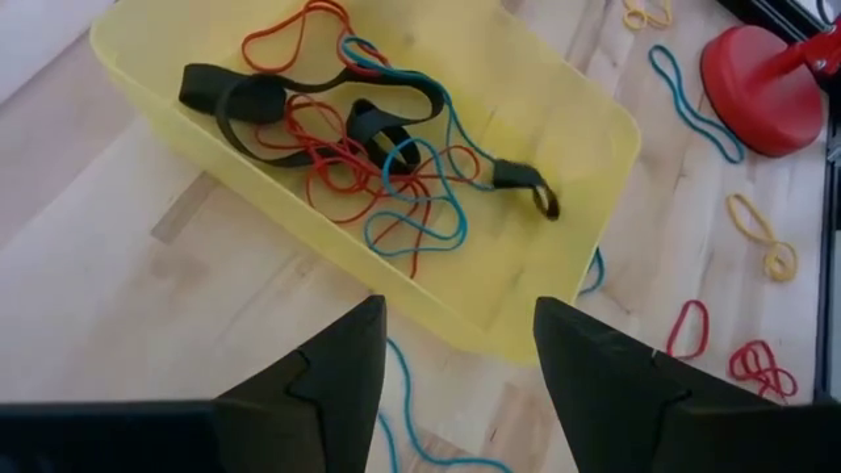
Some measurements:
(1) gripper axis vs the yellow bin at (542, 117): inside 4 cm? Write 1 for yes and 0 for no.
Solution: 0
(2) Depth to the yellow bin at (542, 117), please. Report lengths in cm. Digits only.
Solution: 32.1
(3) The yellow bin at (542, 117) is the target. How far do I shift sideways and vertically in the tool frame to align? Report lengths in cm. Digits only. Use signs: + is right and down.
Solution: (7.8, -3.3)
